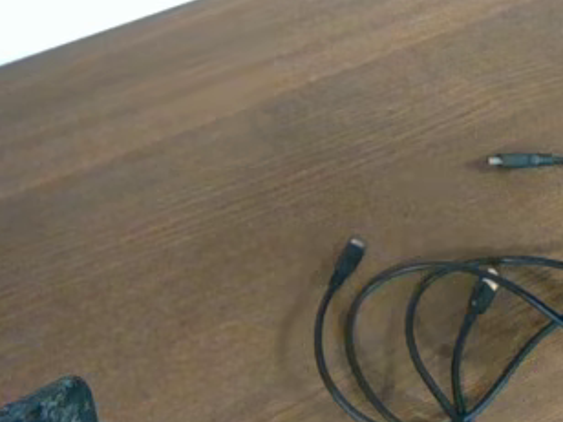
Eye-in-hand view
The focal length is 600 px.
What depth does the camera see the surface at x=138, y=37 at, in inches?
Its depth is about 23.6 inches.

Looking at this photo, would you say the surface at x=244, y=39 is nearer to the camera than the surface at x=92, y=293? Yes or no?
No.

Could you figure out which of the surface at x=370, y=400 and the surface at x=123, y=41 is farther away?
The surface at x=123, y=41 lies farther out.

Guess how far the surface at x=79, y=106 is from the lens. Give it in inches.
The depth is 22.5 inches.

